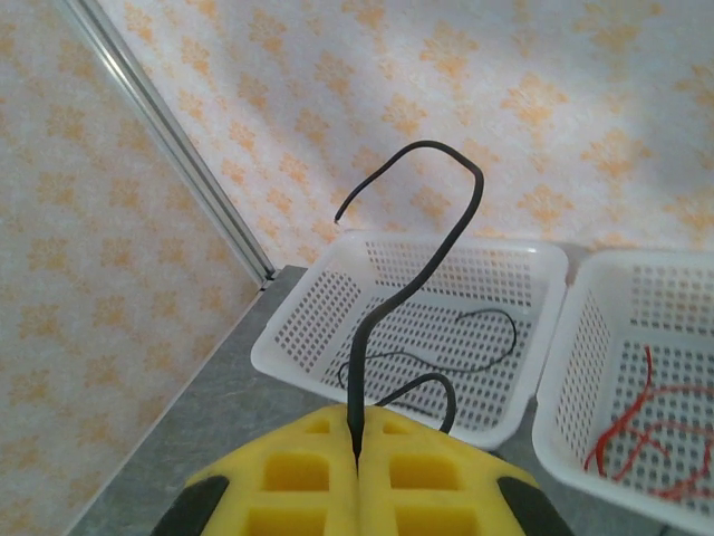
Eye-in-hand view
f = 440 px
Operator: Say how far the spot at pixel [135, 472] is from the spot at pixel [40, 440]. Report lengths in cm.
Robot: 14.5
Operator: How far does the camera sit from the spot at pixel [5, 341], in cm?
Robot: 58.3
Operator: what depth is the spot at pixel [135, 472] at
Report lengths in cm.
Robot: 63.3
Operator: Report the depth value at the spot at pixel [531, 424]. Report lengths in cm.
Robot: 47.8
